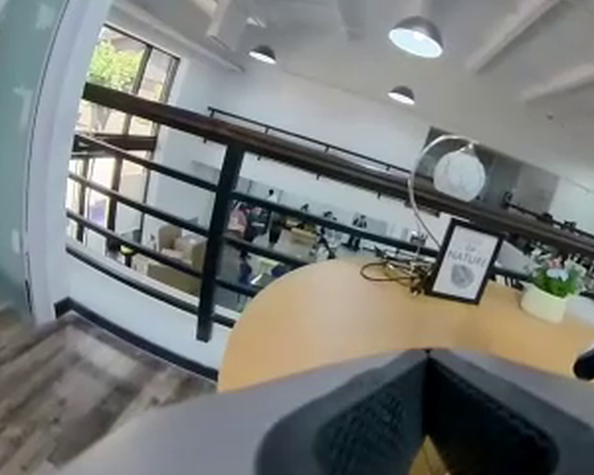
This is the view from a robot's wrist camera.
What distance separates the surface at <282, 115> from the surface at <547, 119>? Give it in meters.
5.50 m
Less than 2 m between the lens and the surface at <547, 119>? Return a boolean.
false
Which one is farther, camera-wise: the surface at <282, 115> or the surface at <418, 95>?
the surface at <282, 115>
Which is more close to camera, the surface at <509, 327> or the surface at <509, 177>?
the surface at <509, 327>
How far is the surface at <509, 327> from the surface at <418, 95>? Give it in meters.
5.60 m
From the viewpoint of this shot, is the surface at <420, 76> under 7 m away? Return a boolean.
true
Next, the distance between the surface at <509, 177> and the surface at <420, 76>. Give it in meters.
2.81 m
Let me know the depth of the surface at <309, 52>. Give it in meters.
5.43 m
